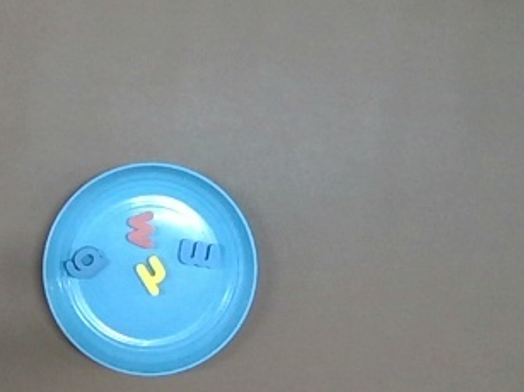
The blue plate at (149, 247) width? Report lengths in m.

0.198 m.

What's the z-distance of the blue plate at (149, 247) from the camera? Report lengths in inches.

24.8 in.

